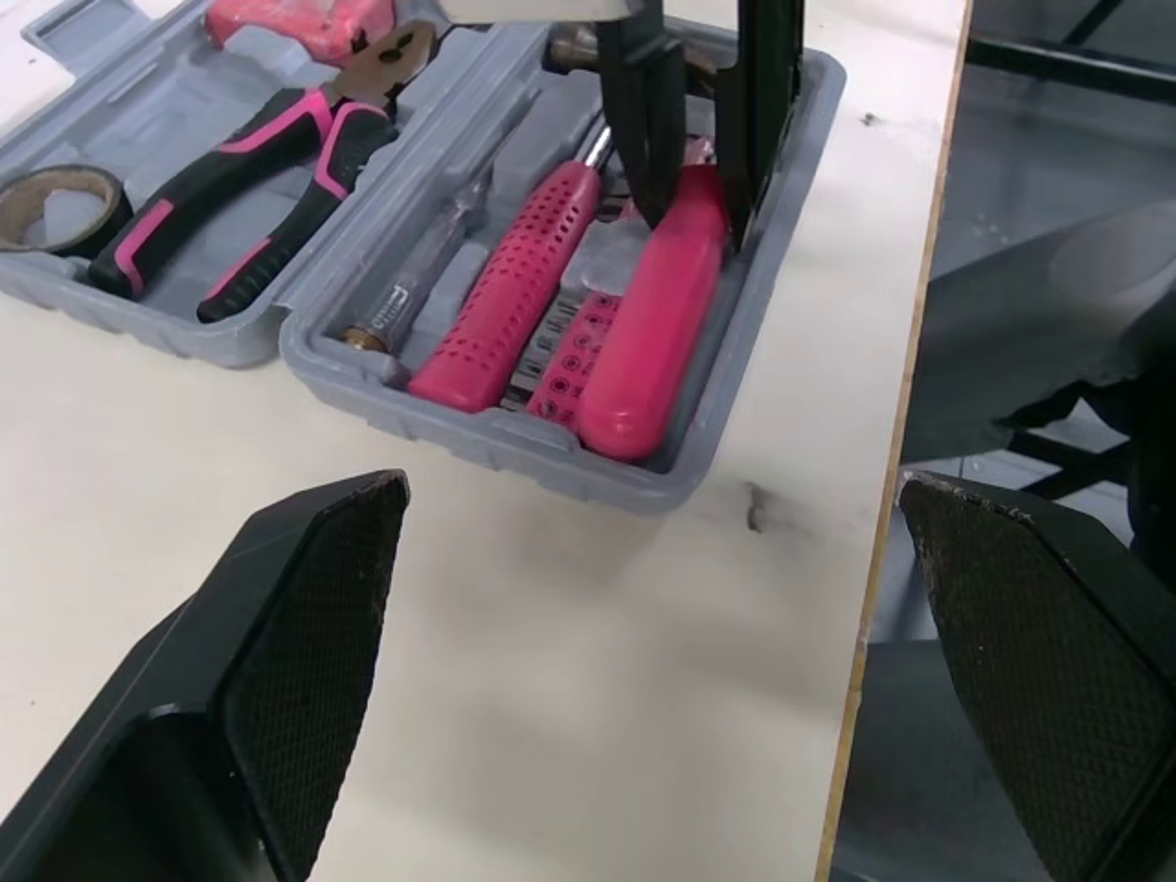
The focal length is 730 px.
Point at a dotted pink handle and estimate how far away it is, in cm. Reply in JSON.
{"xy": [506, 278], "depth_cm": 21.2}
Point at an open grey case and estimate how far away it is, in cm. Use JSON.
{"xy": [480, 445], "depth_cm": 18.6}
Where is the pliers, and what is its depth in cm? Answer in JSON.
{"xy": [258, 175], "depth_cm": 24.5}
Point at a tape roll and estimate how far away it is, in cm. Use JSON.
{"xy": [46, 204], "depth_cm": 23.6}
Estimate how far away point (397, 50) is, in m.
0.275
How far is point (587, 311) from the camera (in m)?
0.207
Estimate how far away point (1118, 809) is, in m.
0.062
